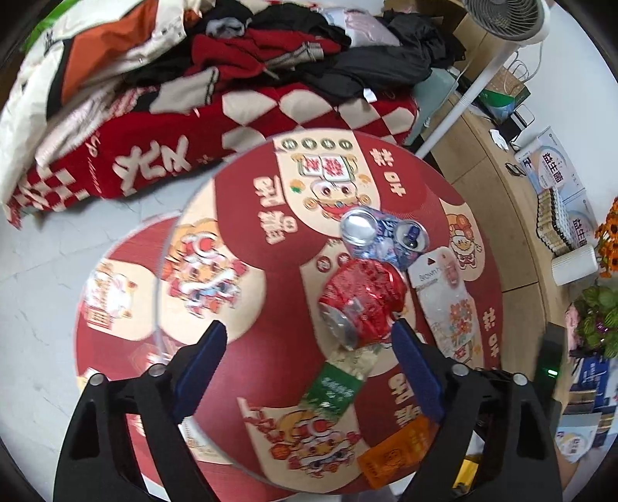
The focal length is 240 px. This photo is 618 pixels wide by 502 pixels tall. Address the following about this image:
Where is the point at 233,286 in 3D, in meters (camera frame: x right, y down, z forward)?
(-0.085, 0.034, 0.261)

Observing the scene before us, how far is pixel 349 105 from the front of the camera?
599 mm

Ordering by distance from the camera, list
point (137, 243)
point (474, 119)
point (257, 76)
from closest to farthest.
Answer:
point (137, 243) → point (257, 76) → point (474, 119)

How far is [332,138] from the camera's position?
1.200 feet

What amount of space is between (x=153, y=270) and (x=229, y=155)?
513mm

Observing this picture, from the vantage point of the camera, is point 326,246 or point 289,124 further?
point 289,124

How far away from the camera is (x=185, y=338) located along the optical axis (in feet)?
0.755

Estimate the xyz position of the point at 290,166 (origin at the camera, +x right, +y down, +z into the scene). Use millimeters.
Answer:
(-25, -130, 327)

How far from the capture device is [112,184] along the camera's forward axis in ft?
1.663

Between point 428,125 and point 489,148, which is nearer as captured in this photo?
point 489,148

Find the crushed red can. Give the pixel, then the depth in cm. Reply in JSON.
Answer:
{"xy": [361, 305], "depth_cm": 25.6}

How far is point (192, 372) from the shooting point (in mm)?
75

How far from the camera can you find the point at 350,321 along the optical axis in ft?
0.747

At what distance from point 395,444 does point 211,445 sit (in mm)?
238

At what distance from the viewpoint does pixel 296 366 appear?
0.250 meters

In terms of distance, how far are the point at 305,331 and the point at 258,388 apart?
8.7cm

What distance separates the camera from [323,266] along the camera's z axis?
294 mm

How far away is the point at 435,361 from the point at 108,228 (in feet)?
3.085
